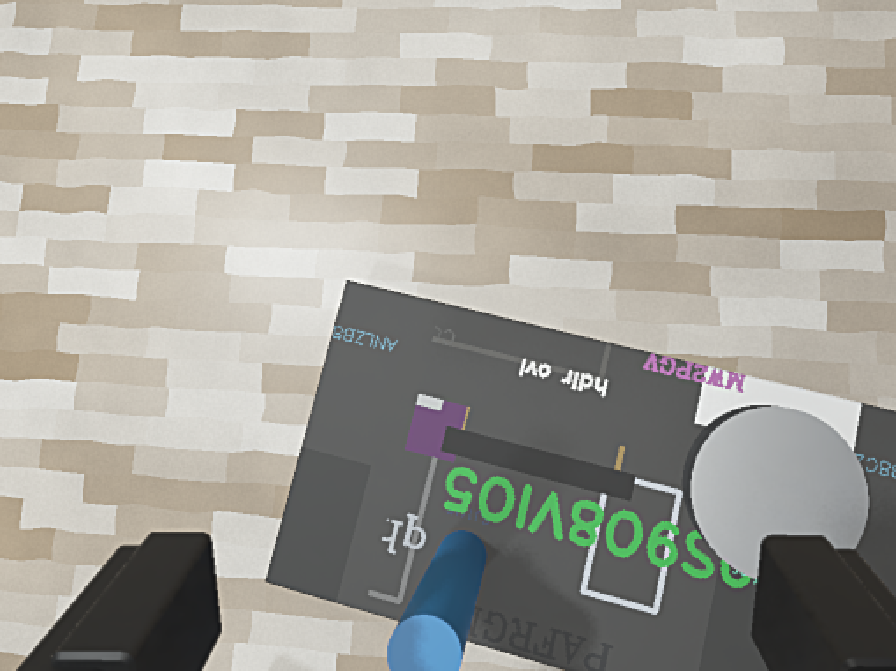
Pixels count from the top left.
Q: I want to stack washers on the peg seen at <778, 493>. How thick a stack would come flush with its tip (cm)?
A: 1
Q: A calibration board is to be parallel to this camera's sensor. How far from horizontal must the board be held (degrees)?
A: 8
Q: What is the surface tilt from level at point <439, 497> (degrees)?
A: 0
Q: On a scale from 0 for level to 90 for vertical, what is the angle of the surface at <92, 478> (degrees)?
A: 0
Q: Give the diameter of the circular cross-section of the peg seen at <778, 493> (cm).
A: 4
